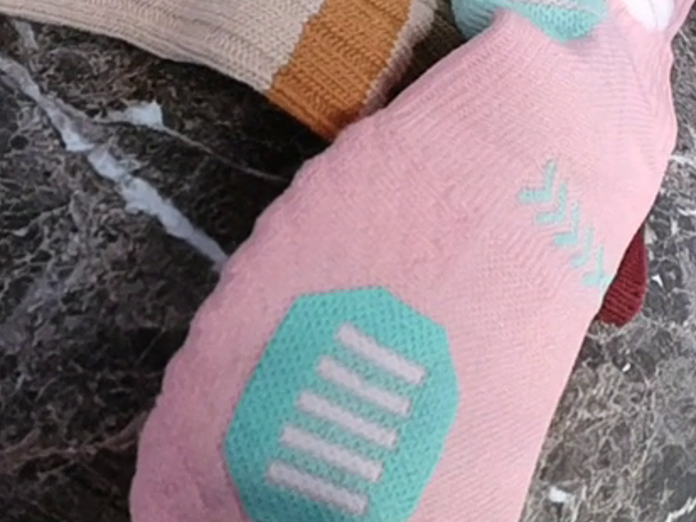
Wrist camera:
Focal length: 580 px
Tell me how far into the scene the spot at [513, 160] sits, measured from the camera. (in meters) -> 0.114 meters
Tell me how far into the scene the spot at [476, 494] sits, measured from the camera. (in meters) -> 0.118 meters
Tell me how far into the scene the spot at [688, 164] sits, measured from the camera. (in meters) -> 0.202 meters
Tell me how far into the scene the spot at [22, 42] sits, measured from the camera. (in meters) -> 0.108 meters
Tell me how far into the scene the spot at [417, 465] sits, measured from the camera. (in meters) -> 0.109 meters
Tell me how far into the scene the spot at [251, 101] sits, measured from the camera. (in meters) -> 0.128 meters
